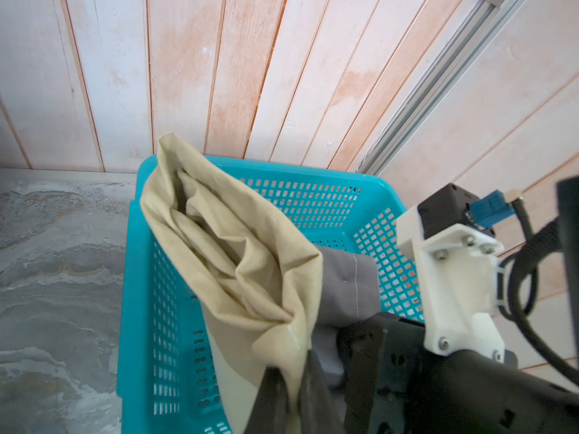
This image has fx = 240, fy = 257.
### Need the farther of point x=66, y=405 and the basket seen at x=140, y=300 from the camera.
point x=66, y=405

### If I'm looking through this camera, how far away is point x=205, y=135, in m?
It's about 0.358 m away.

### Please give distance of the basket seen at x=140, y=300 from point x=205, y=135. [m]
The distance is about 0.251 m.

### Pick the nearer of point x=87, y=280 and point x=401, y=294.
Point x=87, y=280.

